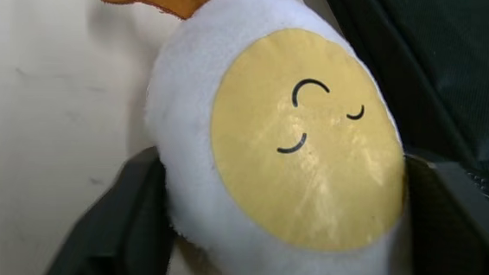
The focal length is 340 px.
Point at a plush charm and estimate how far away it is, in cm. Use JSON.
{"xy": [269, 123], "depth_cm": 7.0}
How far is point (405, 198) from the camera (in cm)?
7.7
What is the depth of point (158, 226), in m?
0.071
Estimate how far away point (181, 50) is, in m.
0.079
